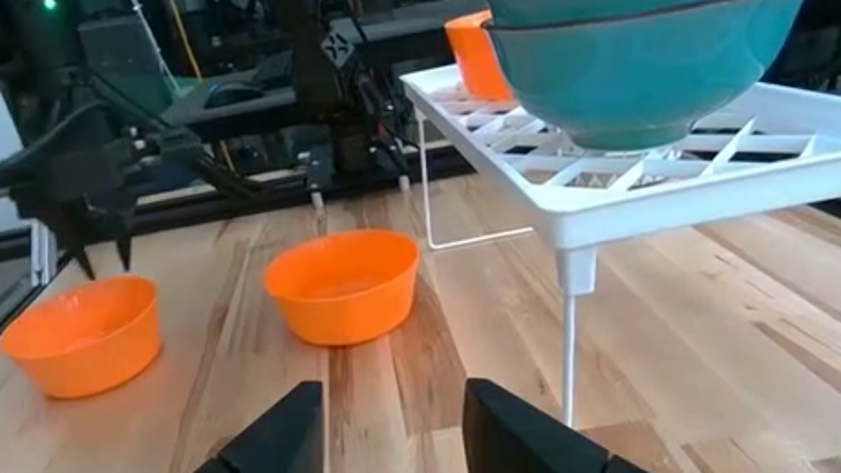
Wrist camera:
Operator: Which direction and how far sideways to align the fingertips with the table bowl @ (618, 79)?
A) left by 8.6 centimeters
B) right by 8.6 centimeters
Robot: B)
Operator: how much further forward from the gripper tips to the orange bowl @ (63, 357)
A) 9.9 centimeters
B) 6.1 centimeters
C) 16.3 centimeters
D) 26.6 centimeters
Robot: D)
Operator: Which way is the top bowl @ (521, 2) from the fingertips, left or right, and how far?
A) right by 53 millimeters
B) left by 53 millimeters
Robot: A)
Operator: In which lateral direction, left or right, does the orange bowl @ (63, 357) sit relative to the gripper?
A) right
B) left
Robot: B)
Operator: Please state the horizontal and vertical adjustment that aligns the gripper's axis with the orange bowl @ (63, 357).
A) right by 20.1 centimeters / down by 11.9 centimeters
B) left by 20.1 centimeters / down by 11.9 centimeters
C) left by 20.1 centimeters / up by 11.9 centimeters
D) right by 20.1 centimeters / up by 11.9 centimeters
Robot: B)
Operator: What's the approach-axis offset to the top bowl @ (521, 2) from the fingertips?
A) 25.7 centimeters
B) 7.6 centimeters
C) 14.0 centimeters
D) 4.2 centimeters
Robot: C)
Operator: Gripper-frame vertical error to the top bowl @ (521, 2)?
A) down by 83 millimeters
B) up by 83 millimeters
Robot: B)
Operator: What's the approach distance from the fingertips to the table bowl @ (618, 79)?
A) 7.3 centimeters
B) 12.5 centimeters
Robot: B)
